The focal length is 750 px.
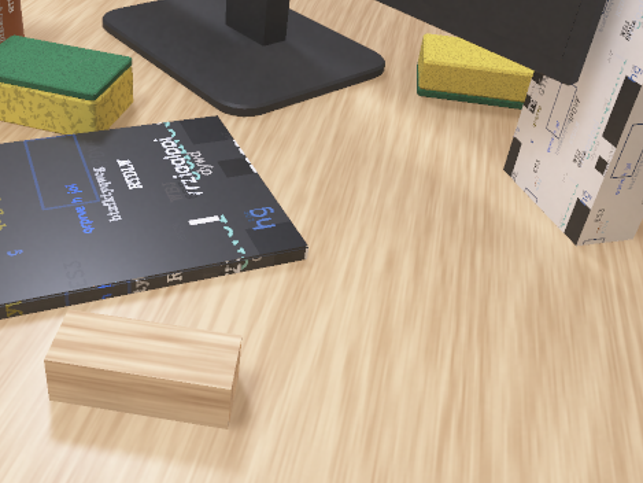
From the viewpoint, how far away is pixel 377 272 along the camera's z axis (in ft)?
1.42

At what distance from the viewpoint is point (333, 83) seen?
0.60 meters

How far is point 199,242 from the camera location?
0.42m

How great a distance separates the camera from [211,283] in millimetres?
406

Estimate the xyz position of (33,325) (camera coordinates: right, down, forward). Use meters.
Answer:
(-0.143, 0.042, 0.363)

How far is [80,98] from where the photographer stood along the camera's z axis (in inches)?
19.08

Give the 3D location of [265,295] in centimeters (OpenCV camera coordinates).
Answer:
(-3.0, 2.9, 40.4)

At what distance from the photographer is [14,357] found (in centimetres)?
34.6

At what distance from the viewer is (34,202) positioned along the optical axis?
427 millimetres

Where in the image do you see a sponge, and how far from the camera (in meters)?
(469, 73), 0.598 meters

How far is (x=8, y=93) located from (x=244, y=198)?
0.19 metres

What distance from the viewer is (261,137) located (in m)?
0.54

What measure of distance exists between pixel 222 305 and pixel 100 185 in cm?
12.0

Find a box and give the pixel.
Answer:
(631, 84)
